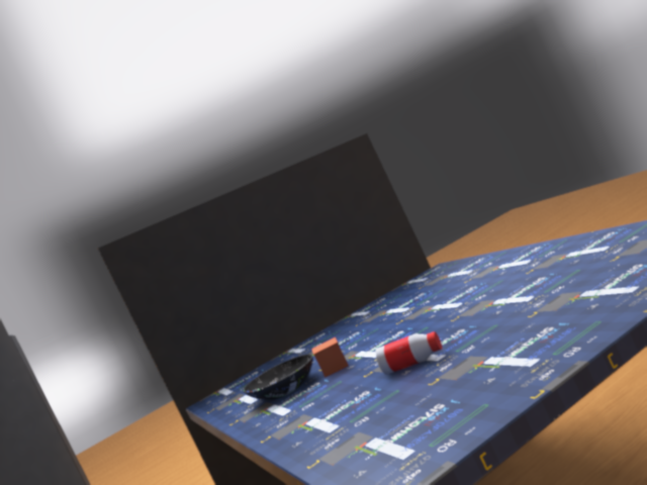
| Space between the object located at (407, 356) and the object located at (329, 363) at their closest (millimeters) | 158 |
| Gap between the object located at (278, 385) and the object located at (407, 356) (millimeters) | 200 |
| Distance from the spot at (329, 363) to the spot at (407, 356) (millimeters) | 240 |
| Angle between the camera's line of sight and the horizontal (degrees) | 2 |
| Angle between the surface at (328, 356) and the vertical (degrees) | 0 |
